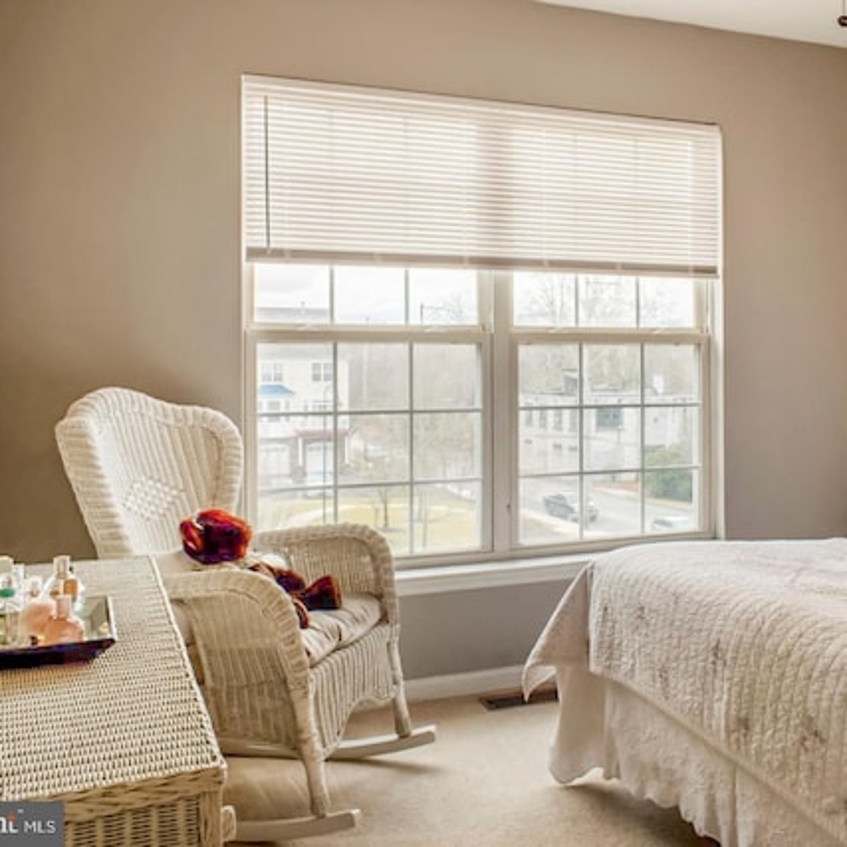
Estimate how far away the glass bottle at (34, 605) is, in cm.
146.7
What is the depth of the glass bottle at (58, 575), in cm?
168.6
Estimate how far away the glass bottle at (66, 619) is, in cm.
146.5
